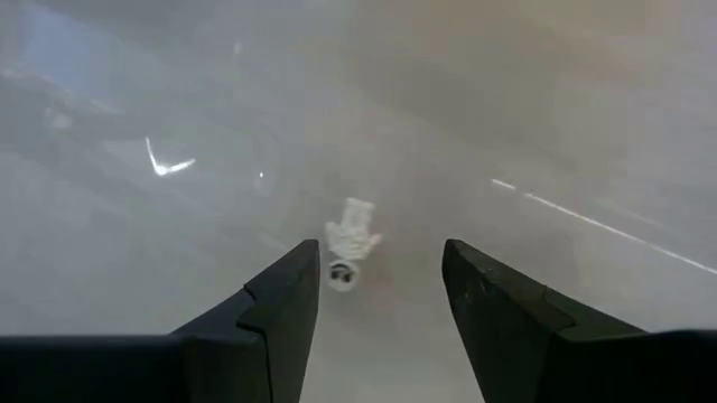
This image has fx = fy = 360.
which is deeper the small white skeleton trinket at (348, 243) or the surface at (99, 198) The surface at (99, 198)
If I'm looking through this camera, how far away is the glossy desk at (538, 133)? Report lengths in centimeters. Approx. 13.8 centimeters
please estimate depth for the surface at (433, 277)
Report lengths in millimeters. Approx. 143 millimeters
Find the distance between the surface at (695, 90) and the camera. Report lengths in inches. Approx. 5.1 inches
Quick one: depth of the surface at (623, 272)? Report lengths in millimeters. Approx. 132 millimeters
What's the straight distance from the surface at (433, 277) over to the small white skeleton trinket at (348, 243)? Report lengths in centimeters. Approx. 3.5 centimeters
